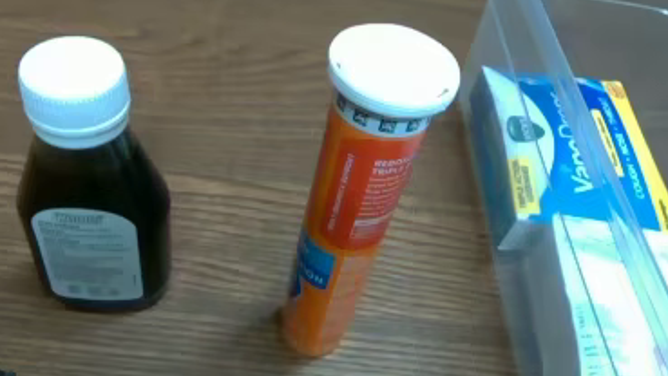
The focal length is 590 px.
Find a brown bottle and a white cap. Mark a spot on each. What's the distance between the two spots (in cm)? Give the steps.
Brown bottle: at (93, 192), depth ≈ 18.6 cm
White cap: at (73, 76), depth ≈ 16.5 cm
Difference across the image ≈ 3.2 cm
Depth difference = 18.6 - 16.5 = 2.1 cm
Distance = √(difference across the image² + depth difference²) = √(3.2² + 2.1²) = 3.8 cm
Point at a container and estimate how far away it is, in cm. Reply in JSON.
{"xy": [395, 71], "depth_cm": 14.5}
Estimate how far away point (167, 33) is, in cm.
37.3
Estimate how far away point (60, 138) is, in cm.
16.9
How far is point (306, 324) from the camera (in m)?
0.222
